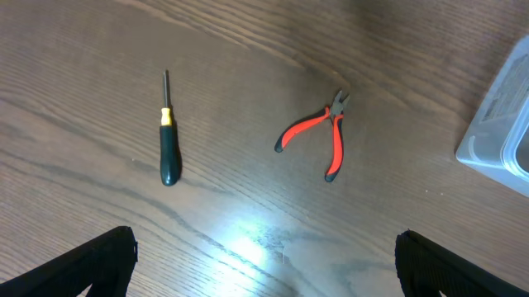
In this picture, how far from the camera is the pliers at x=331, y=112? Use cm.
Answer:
The distance between the lens and the pliers at x=331, y=112 is 32.7 cm.
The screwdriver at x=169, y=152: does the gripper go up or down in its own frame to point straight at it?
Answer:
For pointing at the screwdriver at x=169, y=152, the required vertical shift in the end effector's frame is down.
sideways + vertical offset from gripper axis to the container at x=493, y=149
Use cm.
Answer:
The alignment correction needed for the container at x=493, y=149 in the gripper's own frame is 21.1 cm right and 3.7 cm down.
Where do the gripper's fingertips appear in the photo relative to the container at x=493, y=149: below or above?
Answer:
The gripper's fingertips appear below the container at x=493, y=149 in the photo.
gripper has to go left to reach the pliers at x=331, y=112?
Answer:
Nope
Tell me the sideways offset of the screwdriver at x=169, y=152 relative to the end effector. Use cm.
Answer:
The sideways correction needed to align the end effector with the screwdriver at x=169, y=152 is 12.1 cm left.
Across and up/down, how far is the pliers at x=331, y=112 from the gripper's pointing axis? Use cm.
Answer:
In the end effector's frame, pointing the fingers straight at the pliers at x=331, y=112 calls for a shift of 8.0 cm right and 3.2 cm down.
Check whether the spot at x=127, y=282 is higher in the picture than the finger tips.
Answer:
Nope.
